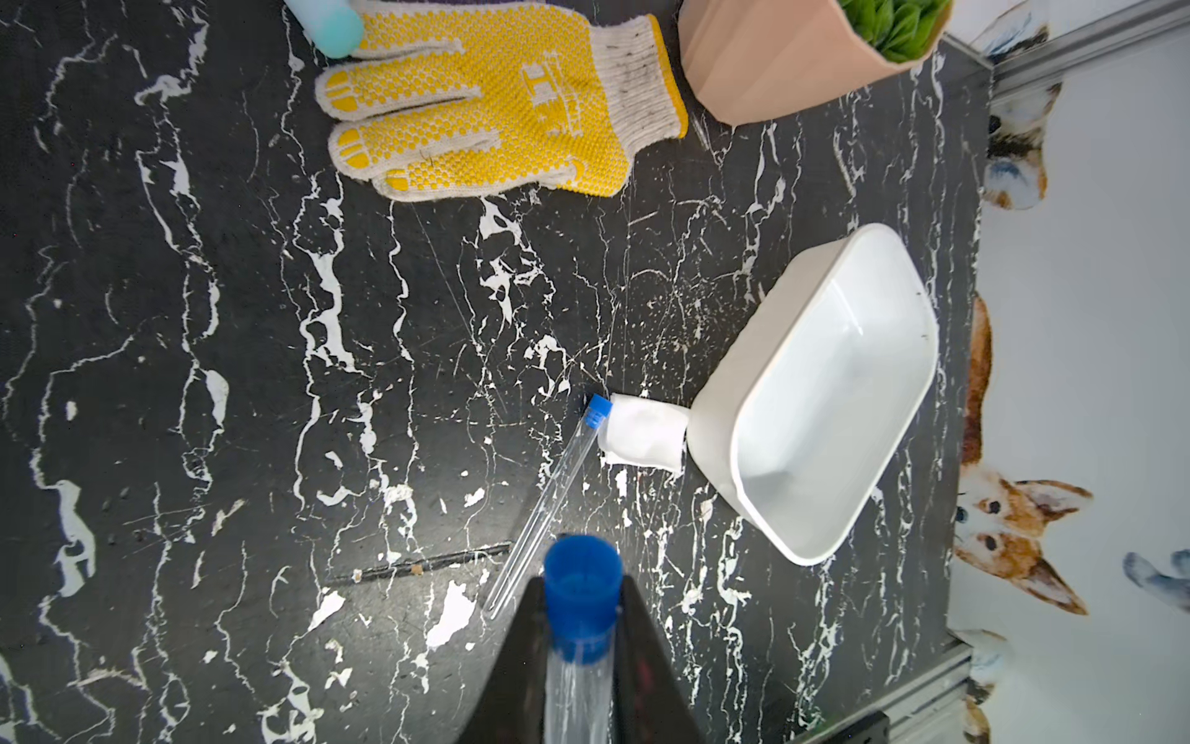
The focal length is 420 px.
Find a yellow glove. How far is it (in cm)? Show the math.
Pixel: (514, 94)
Endpoints: (318, 99), (682, 105)
Span in the image = sqrt((682 - 318)**2 + (105 - 99)**2) = 364 px
Actual span ~ 23.1 cm
Depth = focal length * actual span / span in the image = 420 * 23.1 / 364 = 26.7 cm
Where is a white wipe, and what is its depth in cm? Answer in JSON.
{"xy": [642, 435], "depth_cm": 31.0}
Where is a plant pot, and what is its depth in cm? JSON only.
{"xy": [775, 57], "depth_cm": 24.9}
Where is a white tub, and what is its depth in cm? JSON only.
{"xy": [803, 409], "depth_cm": 39.7}
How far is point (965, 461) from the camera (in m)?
0.603
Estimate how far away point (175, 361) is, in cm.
20.6
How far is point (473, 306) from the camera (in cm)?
26.5
